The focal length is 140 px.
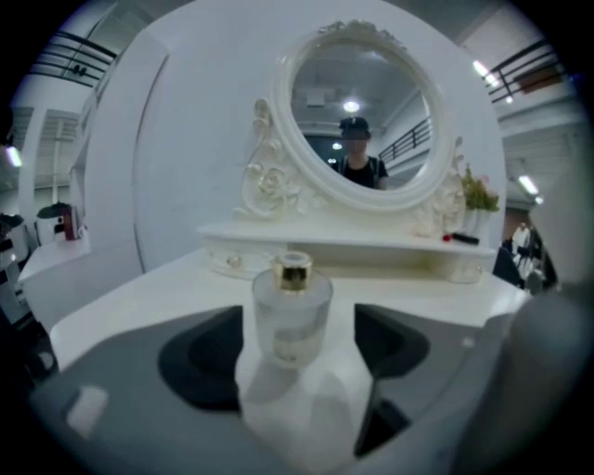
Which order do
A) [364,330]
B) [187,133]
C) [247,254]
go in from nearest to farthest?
[364,330] < [247,254] < [187,133]

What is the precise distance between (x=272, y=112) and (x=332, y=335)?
1.453ft

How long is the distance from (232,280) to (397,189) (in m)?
0.422

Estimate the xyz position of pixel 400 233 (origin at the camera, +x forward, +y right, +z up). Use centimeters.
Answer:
(30.5, 25.9, 1.0)

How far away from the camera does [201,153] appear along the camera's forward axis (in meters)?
0.356

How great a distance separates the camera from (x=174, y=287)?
0.626ft

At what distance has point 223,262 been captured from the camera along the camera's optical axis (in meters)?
0.239

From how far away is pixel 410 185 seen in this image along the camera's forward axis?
29.0 cm

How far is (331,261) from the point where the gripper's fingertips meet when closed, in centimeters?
23.2

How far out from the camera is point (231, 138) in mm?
338

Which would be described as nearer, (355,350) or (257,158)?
(355,350)

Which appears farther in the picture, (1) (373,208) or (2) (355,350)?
(1) (373,208)

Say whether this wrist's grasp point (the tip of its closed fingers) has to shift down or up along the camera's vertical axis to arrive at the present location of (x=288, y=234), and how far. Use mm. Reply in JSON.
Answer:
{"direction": "up", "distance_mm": 59}

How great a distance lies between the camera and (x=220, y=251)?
0.768 feet

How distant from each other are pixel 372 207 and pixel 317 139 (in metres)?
4.138

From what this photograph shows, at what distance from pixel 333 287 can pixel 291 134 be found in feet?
1.099

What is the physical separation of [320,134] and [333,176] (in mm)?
4164

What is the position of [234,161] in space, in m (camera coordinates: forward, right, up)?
(0.352, -0.180, 0.216)

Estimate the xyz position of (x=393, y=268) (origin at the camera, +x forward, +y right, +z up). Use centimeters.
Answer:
(30.5, 23.8, -7.8)

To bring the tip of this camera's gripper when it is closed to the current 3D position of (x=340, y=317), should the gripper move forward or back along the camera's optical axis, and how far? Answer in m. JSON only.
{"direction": "forward", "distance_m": 0.056}

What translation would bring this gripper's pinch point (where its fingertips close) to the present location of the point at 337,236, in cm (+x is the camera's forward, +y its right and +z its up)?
(13.0, 6.2, 5.6)

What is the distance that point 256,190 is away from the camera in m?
0.314

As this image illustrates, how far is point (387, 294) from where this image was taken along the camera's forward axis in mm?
209

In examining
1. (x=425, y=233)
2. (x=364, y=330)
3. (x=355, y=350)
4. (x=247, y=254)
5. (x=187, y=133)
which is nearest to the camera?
(x=364, y=330)

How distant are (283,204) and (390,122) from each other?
4.555 metres

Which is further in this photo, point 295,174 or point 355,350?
point 295,174

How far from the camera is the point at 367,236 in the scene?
0.839 ft
